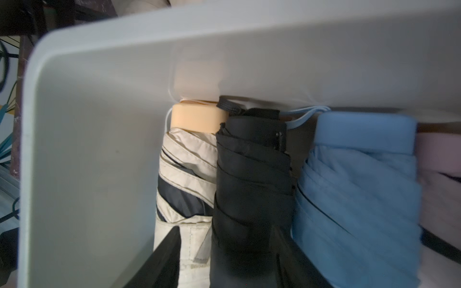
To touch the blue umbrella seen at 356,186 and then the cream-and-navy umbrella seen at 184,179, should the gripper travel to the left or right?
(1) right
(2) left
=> (2) left
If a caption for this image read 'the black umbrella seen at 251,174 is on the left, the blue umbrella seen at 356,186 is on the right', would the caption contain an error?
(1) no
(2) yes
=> (1) no
